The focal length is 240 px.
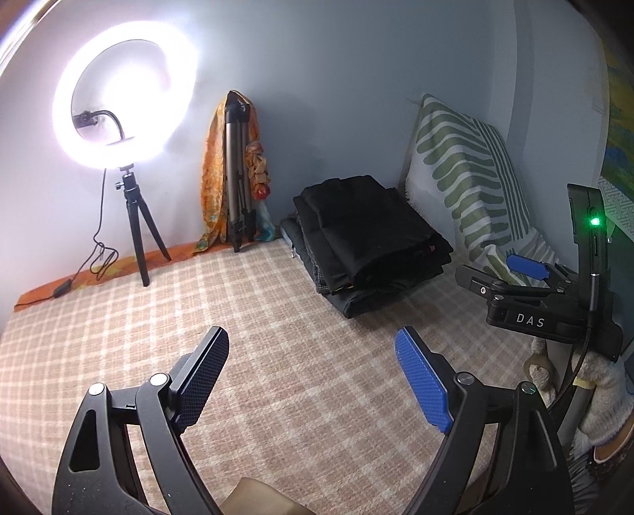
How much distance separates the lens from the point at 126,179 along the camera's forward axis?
1.008 feet

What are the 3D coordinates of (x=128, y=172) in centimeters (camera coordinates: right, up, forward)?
(-31.3, 15.1, 30.7)

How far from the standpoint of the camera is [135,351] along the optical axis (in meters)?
0.270

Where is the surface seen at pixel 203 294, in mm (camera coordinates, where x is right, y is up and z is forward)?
(-186, -57, 384)

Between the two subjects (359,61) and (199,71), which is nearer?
(199,71)

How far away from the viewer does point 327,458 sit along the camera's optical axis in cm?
19.4

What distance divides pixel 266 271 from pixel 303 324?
5.42 inches

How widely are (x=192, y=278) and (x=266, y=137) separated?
32.9 centimetres

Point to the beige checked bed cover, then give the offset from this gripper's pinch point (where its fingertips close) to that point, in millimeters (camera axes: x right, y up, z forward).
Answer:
[277,357], offset (-47, -93, 173)

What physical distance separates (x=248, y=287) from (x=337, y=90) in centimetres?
48.3

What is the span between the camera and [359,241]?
351mm

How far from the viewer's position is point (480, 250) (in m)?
0.520

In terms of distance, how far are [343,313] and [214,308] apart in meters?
0.202

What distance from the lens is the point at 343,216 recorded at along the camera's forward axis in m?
0.413

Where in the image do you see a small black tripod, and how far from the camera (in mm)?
[134,221], 343 mm

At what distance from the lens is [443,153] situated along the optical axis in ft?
1.902

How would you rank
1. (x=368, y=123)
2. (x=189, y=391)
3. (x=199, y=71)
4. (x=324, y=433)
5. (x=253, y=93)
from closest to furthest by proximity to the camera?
(x=189, y=391) → (x=324, y=433) → (x=199, y=71) → (x=253, y=93) → (x=368, y=123)

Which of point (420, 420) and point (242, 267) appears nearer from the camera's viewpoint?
point (420, 420)

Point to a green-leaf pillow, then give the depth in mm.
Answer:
(468, 174), 538 mm

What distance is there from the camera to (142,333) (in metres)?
0.298
